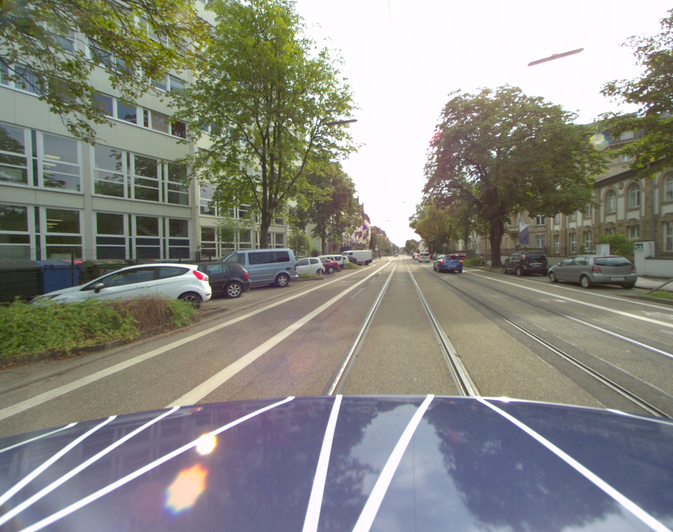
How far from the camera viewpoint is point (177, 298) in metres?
7.46

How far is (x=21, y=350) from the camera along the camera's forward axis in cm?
425

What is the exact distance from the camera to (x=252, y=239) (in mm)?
27037

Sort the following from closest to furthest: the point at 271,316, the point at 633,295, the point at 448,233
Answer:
the point at 271,316, the point at 633,295, the point at 448,233

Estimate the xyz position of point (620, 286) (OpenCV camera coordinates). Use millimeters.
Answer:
(11459, 822, 10804)

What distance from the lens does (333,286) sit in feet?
47.8

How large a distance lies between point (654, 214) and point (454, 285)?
64.7ft

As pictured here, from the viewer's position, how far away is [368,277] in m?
19.7

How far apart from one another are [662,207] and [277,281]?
92.1 feet

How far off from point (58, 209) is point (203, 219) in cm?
977

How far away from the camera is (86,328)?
16.4 feet

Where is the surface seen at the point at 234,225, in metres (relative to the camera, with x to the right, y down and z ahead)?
(-8.52, -3.34, 22.65)

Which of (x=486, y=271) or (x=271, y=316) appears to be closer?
(x=271, y=316)

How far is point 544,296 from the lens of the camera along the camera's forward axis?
33.0 ft

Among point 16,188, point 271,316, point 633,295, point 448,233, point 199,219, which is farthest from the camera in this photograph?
point 448,233

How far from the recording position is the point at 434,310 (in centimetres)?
777

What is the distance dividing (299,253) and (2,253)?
82.7ft

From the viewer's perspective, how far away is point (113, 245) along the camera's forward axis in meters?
15.8

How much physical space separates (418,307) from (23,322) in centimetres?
862

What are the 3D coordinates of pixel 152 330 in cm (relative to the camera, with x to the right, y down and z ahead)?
(-385, 134, 576)

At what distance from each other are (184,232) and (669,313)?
23.8m

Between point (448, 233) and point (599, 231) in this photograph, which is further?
point (448, 233)

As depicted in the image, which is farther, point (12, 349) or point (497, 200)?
point (497, 200)
